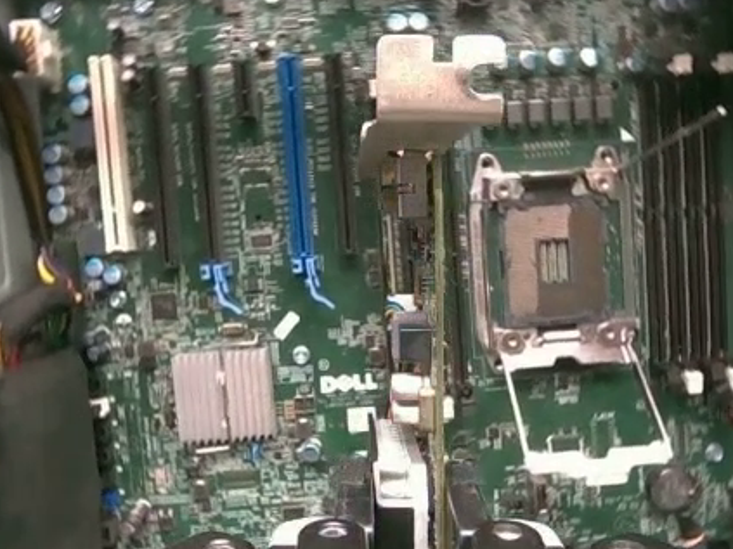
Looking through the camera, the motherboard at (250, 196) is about 12.4 in away.
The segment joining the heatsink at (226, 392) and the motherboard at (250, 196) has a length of 3.6 in.
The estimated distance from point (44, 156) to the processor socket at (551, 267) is 9.3 in.
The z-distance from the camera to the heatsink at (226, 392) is 12.3 in.
